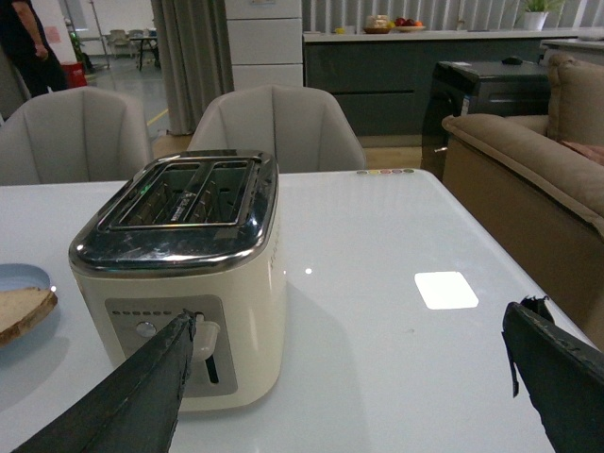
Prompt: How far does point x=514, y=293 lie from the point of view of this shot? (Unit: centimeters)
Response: That's 51.0 centimeters.

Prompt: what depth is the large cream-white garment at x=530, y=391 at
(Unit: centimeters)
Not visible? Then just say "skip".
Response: skip

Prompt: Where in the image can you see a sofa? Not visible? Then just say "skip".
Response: x=513, y=160

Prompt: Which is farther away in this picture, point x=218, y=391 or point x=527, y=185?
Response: Point x=527, y=185 is deeper.

